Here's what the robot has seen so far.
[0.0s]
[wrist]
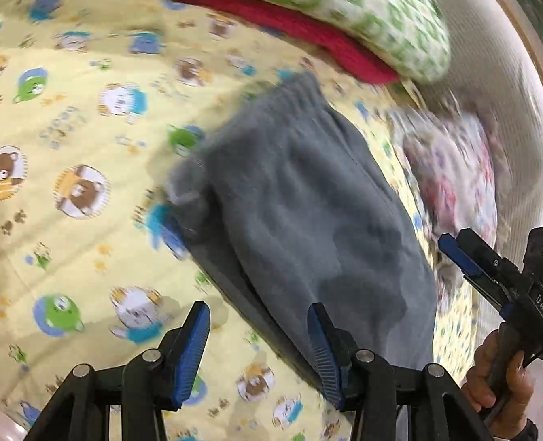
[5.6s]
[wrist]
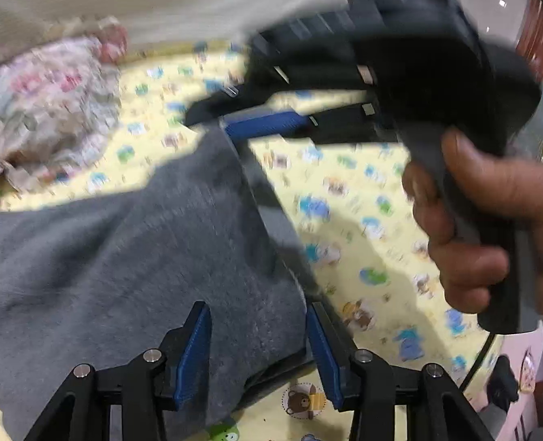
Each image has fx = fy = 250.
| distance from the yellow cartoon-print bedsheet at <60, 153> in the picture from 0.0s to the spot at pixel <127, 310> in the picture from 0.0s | 96 mm |
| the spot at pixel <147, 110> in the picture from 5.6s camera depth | 329 mm |
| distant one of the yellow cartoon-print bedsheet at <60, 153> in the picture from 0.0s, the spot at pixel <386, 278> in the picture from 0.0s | the spot at pixel <386, 278> in the picture from 0.0s |
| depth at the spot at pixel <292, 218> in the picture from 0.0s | 167 mm |
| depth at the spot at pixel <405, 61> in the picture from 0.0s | 275 mm |
